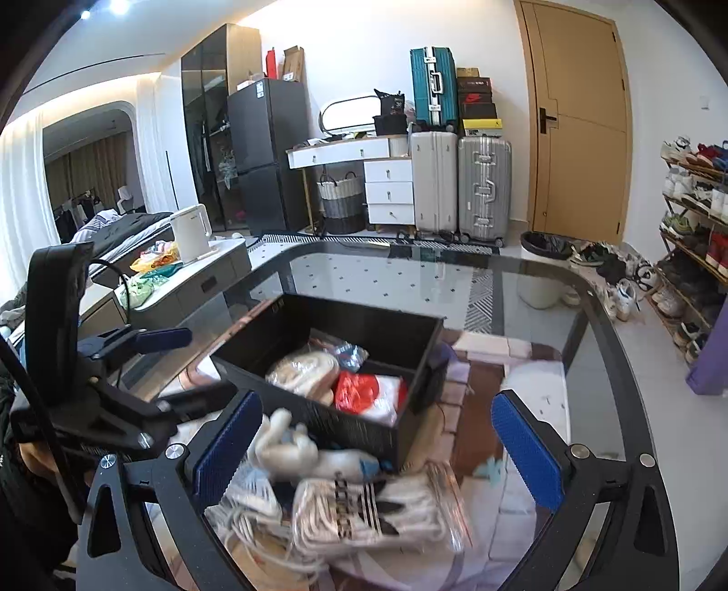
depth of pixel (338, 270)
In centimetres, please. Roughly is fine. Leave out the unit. 53
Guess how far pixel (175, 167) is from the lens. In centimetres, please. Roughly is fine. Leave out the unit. 223
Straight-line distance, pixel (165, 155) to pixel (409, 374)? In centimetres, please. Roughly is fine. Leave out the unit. 367
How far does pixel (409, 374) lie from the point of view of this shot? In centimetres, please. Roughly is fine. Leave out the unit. 28
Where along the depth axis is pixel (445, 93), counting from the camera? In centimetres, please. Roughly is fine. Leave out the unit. 132
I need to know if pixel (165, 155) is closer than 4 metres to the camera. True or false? True.
